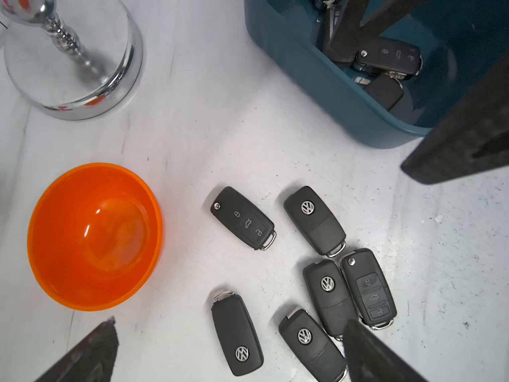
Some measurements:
What's the actual width across the black flip car key @ (362, 271)? Report lengths in millimeters. No need to be exact.
=> 33 mm.
If I'm looking through this camera, how far away is the orange bowl? Report lengths in millimeters. No need to be exact.
=> 216 mm.
How far into the scene is the black flip car key @ (362, 271), counting from the camera? Report lengths in millimeters. No need to be exact.
=> 207 mm.
How far from the orange bowl @ (94, 238) is the black flip car key @ (362, 271)? Report lengths in millimeters. No need to be exact.
=> 253 mm.
